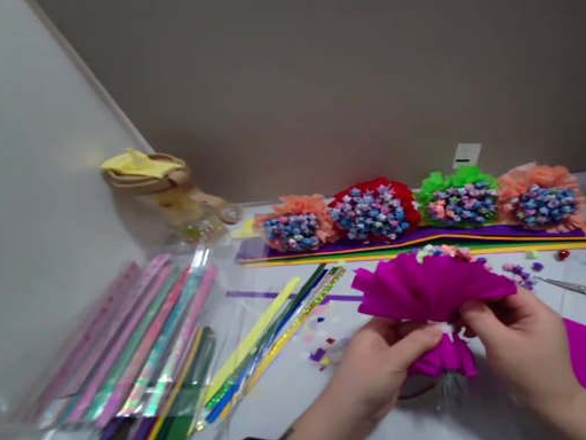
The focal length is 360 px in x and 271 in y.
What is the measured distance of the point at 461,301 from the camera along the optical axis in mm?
243

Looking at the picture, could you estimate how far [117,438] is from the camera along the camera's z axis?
1.212 feet

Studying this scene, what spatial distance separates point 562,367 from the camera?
0.690ft

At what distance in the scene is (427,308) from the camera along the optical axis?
0.254 m

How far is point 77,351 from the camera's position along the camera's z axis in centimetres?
47.6

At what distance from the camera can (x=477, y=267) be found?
0.236m

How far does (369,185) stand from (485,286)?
0.286 m

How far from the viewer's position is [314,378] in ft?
1.217

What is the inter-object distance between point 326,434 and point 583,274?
36.0 cm

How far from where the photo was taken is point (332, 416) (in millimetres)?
259

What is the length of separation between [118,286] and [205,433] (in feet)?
0.917

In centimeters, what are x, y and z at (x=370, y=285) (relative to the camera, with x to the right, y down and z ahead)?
(5.9, 6.9, 27.7)

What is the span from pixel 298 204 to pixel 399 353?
12.05 inches

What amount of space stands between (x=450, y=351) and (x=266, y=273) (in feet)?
0.997

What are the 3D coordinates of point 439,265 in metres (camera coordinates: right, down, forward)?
(0.106, 0.045, 0.249)

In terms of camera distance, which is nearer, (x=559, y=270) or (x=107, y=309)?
(x=559, y=270)

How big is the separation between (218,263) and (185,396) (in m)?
0.214

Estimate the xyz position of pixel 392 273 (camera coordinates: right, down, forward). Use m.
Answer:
(0.075, 0.055, 0.265)

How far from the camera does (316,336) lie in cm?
41.0
